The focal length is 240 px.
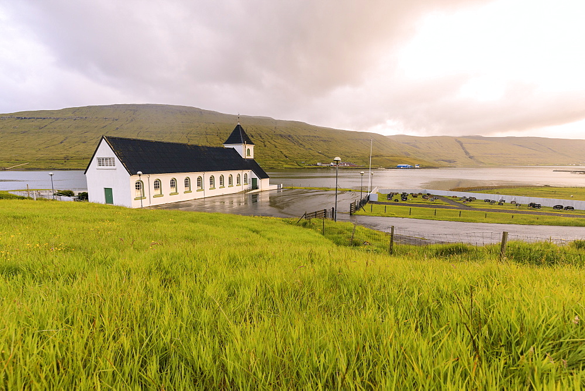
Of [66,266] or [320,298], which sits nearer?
[320,298]

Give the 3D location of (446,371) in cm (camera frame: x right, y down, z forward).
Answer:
(92, 105, 142)

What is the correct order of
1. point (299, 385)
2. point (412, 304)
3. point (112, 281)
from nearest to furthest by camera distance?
point (299, 385)
point (412, 304)
point (112, 281)

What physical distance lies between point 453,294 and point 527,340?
0.85m

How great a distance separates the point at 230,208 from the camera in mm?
31594

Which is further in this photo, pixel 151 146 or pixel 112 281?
pixel 151 146

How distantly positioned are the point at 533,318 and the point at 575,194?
90.8 metres

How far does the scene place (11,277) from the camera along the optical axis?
3.28 m

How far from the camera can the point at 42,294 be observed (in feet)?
7.73

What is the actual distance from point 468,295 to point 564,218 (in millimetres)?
42479

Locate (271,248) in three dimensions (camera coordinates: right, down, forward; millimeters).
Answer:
(-504, 1285, 5766)

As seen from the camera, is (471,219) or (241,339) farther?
(471,219)

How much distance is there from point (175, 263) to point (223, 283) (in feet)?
4.47

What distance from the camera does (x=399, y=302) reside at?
2410mm

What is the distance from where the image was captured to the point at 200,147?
146ft

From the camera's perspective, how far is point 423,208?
38.0 m

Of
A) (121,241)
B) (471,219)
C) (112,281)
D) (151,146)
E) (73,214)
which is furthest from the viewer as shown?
(151,146)

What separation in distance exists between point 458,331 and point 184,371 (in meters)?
1.93

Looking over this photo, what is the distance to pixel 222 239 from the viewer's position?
30.2ft

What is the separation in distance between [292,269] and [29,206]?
20702mm

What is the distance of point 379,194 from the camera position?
55.1 metres

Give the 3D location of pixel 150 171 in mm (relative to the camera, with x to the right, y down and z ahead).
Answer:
(-18735, -3206, 31359)

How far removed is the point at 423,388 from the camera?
1274 millimetres
